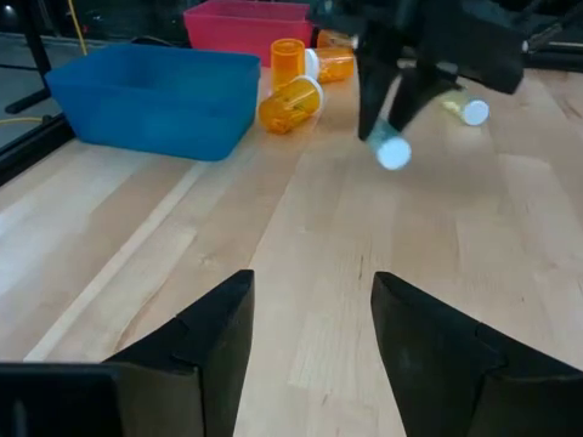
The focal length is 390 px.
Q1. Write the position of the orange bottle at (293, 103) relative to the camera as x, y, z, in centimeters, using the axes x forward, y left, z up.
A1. (41.8, -1.5, 12.6)

